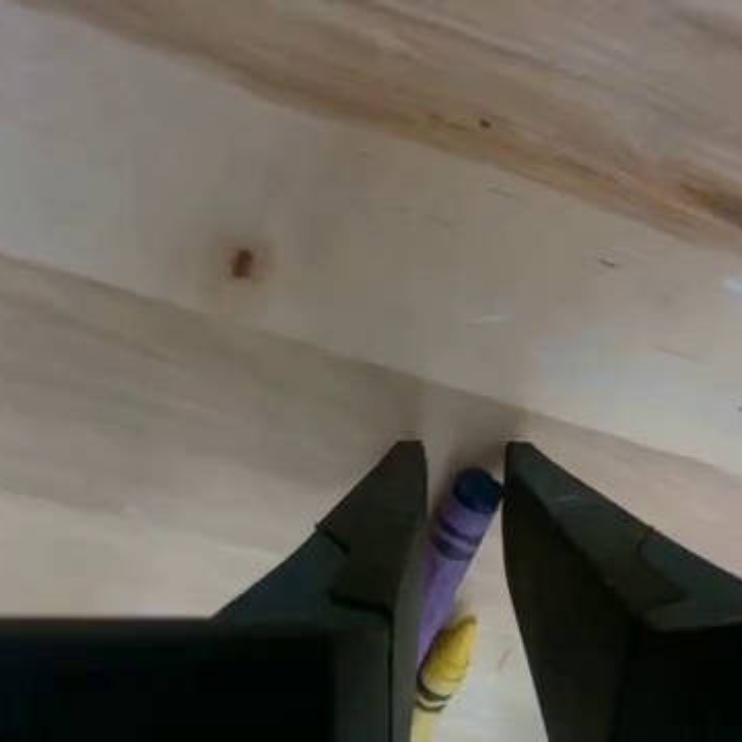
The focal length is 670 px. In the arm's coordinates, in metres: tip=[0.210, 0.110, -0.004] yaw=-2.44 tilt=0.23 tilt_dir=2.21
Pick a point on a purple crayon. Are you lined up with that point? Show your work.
Purple crayon: at (454, 547)
Going straight down, the gripper lands at: (478, 480)
Offset right in the image: about -0.004 m
Offset up in the image: about -0.012 m
Image right, in the arm's axes = (cos(yaw), sin(yaw)) = (cos(-2.44), sin(-2.44)) = (-0.764, -0.645)
Image up, in the arm's axes = (-sin(yaw), cos(yaw)) = (0.645, -0.764)
Move = offset right * image right + offset up * image up = -0.004 * (-0.764, -0.645) + (-0.012) * (0.645, -0.764) = (-0.005, 0.012) m
New position = tip + move = (0.210, 0.110) + (-0.005, 0.012) = (0.205, 0.122) m
Distance to move = sqrt((-0.005)^2 + 0.012^2) = 0.013 m
Lined up (within 0.02 m)? 0.013 < 0.02, so yes
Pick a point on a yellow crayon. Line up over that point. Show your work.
Yellow crayon: at (444, 660)
Going straight down, the gripper lands at: (478, 480)
Offset right in the image: about -0.004 m
Offset up in the image: about -0.044 m
Image right, in the arm's axes = (cos(yaw), sin(yaw)) = (cos(-2.44), sin(-2.44)) = (-0.764, -0.645)
Image up, in the arm's axes = (-sin(yaw), cos(yaw)) = (0.645, -0.764)
Move = offset right * image right + offset up * image up = -0.004 * (-0.764, -0.645) + (-0.044) * (0.645, -0.764) = (-0.025, 0.036) m
New position = tip + move = (0.210, 0.110) + (-0.025, 0.036) = (0.185, 0.146) m
Distance to move = sqrt((-0.025)^2 + 0.036^2) = 0.044 m
Already lined up (within 0.02 m)? 0.044 >= 0.02, so no
